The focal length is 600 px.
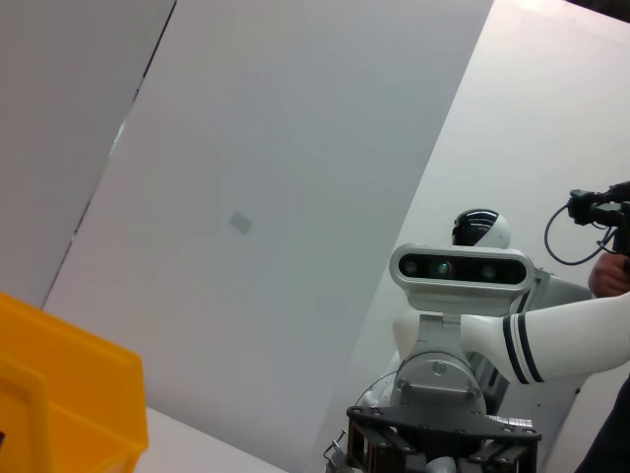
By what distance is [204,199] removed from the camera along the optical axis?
0.813 meters

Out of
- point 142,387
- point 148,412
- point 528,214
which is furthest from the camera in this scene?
point 528,214

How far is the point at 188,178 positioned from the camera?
81.5 centimetres

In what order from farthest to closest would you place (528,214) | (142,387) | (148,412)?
(528,214) → (148,412) → (142,387)

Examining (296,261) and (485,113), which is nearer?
(296,261)

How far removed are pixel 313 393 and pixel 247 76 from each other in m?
0.436

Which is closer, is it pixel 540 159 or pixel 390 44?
pixel 390 44

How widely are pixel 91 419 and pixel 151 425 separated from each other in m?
0.251

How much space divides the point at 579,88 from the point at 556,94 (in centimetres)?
9.8

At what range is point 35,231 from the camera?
2.366ft

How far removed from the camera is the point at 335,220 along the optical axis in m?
0.811

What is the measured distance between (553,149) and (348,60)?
195.4cm

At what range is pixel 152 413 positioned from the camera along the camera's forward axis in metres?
0.758

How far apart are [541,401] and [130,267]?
157.0 centimetres

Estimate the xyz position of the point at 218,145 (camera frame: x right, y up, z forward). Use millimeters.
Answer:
(-123, 127, 816)

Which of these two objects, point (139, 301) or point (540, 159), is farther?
point (540, 159)

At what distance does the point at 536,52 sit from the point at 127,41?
2215 millimetres

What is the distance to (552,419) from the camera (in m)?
1.939

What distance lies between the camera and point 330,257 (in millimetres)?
809

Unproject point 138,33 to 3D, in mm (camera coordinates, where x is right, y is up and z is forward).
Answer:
(-215, 261, 765)

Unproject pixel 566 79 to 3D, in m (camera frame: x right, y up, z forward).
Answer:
(1.077, 0.668, 2.531)

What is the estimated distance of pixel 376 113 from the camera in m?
0.816

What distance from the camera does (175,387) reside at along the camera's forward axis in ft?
2.626
